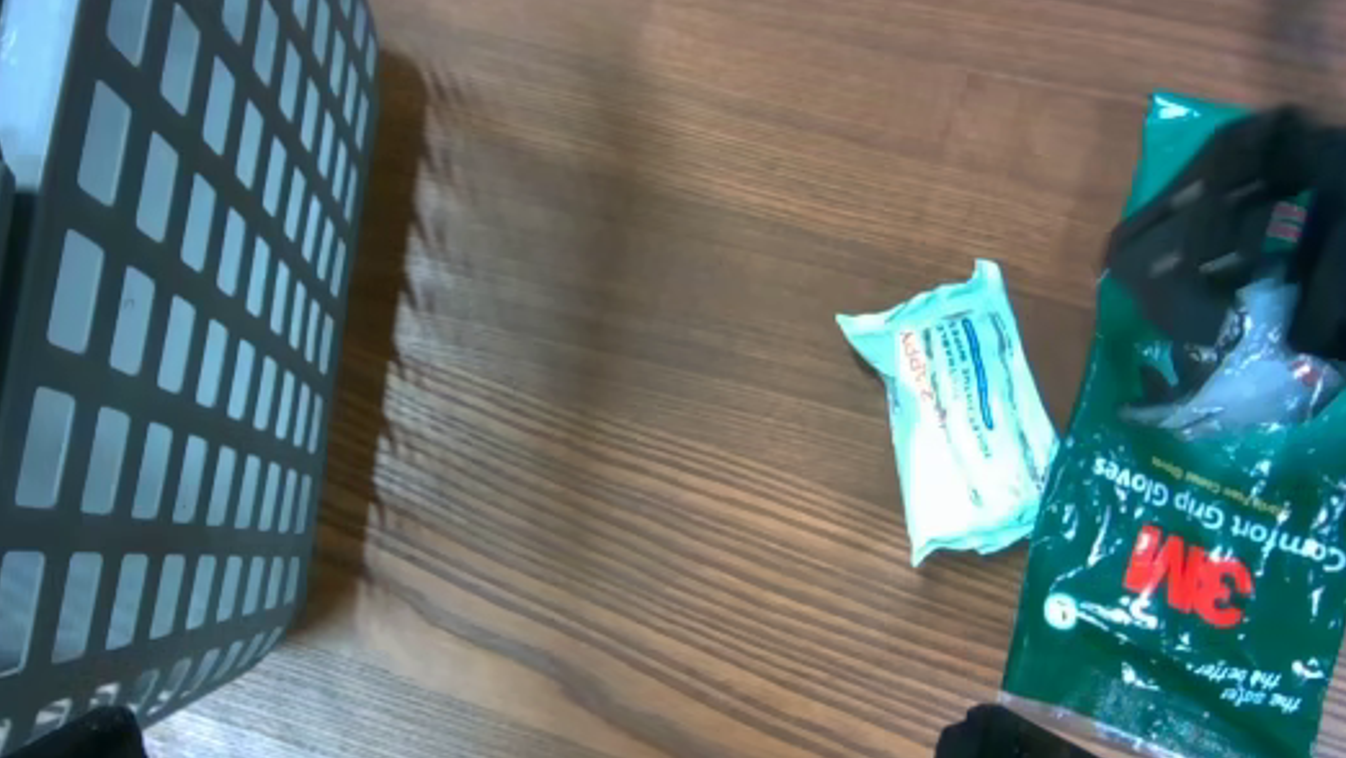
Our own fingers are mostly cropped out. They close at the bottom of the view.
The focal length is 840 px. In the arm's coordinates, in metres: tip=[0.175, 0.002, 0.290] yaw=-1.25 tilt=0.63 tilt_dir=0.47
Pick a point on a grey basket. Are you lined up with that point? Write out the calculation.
Grey basket: at (99, 478)
Going straight down, the gripper lands at: (622, 632)
Gap right in the image ≈ -0.124 m
Gap up in the image ≈ 0.044 m
Image right, in the arm's axes = (cos(yaw), sin(yaw)) = (cos(-1.25), sin(-1.25)) = (0.315, -0.949)
Image up, in the arm's axes = (-sin(yaw), cos(yaw)) = (0.949, 0.315)
Move = gap right × image right + gap up × image up = -0.124 × (0.315, -0.949) + 0.044 × (0.949, 0.315) = (0.003, 0.132) m
New position = tip + move = (0.175, 0.002) + (0.003, 0.132) = (0.178, 0.134) m
Length of the move = √(0.003² + 0.132²) = 0.132 m
Lined up (within 0.02 m)? 0.132 ≥ 0.02, so no
